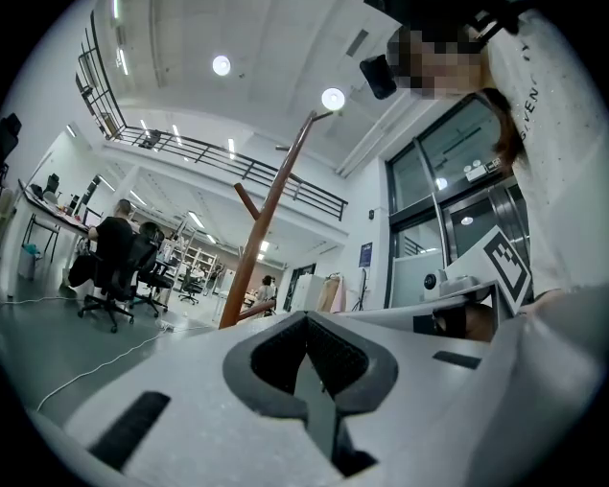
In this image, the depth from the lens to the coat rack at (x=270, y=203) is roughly thirty-three centimetres.
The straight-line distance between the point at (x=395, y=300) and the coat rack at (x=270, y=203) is two hundred forty-nine centimetres.
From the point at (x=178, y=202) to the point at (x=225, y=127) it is two hundred sixty-four centimetres.
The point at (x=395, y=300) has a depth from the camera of two hundred one centimetres.
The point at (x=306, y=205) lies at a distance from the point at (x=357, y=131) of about two hundred forty-two centimetres.
